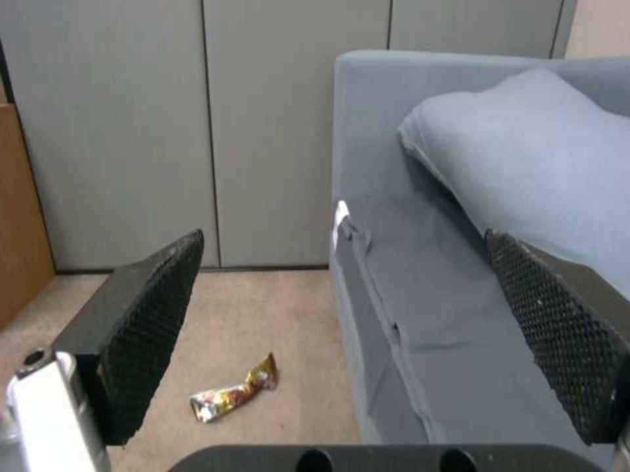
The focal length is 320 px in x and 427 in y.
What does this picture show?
A gripper's two dark textured fingers frame a shiny, crumpled wrapper on the floor beside a grey fabric-covered piece of furniture with a pillow on it, in front of grey panels.
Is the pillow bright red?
No, the pillow is a pale blue-grey.
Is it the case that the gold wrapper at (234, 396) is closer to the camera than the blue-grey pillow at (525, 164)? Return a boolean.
false
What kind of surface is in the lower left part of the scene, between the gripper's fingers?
It is a beige, carpet-like floor.
